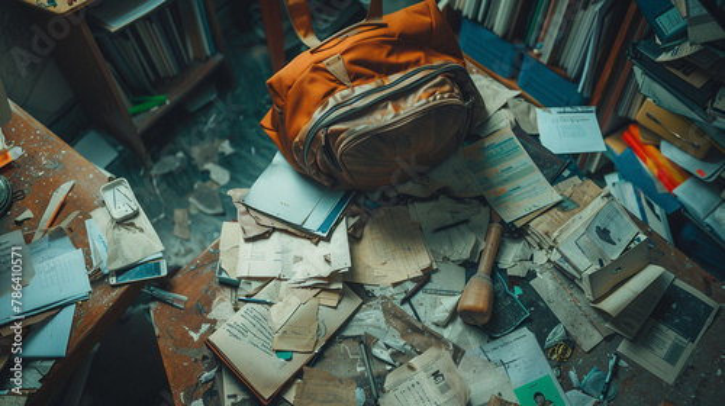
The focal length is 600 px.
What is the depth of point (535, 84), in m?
1.213
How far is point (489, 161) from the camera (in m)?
1.025
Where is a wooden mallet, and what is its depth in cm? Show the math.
Pixel: (482, 280)
Endpoints: (470, 324), (498, 215)
Span in pixels = sqrt((498 - 470)**2 + (324 - 215)**2) = 113 px
Physical span ~ 16.6 cm
Depth = focal length * physical span / span in pixels = 600 * 16.6 / 113 = 88.1 cm
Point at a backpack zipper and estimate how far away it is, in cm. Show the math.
Pixel: (371, 102)
Endpoints: (305, 142), (453, 63)
Span in pixels = sqrt((453 - 305)**2 + (142 - 63)**2) = 168 px
Physical span ~ 25.1 cm
Depth = focal length * physical span / span in pixels = 600 * 25.1 / 168 = 89.6 cm
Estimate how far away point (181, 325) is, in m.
0.901
